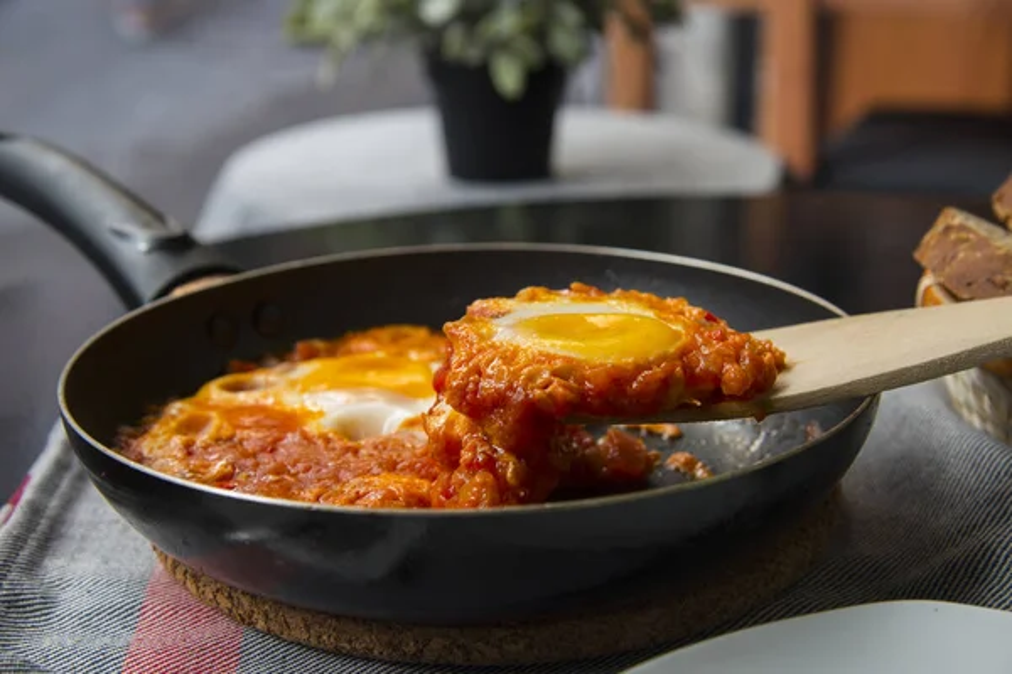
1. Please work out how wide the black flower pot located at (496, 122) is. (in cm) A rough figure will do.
approximately 9 centimetres
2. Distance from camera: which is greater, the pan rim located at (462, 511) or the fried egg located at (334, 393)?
the fried egg
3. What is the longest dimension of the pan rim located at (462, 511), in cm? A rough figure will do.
approximately 21 centimetres
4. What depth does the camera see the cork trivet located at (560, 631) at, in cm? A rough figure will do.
approximately 52 centimetres
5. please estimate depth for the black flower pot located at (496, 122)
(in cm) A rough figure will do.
approximately 122 centimetres
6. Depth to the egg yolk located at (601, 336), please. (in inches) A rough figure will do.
approximately 21 inches
